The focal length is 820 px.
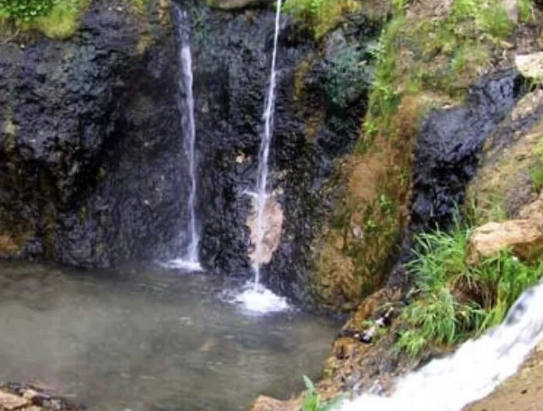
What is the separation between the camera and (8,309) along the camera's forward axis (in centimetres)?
717

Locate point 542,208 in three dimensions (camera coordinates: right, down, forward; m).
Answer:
(1.78, 0.02, 5.43)

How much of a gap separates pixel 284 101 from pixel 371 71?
1055 millimetres

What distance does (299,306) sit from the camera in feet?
24.3

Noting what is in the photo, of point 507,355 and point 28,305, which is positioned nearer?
point 507,355

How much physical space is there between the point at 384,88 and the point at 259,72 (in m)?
1.61

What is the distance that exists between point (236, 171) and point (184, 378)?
2723 millimetres

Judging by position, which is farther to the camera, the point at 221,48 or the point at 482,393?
the point at 221,48

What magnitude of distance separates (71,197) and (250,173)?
1847 millimetres

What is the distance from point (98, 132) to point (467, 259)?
4377mm

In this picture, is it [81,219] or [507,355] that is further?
[81,219]

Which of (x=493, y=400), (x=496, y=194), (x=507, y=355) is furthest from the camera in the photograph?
(x=496, y=194)

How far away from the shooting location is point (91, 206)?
8.41 meters

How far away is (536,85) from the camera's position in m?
6.41

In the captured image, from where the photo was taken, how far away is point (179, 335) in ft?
22.4

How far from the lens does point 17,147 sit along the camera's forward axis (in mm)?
8086

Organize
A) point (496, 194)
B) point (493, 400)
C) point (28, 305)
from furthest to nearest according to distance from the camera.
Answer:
1. point (28, 305)
2. point (496, 194)
3. point (493, 400)

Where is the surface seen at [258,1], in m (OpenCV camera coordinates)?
(-0.14, -2.08, 8.33)

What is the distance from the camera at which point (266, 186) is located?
26.5 ft

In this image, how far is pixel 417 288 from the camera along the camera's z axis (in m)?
5.71

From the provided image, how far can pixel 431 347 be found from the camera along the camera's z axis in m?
5.05

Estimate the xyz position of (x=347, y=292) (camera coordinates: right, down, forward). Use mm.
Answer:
(656, 754, 7110)

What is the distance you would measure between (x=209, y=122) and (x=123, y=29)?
1.29 meters
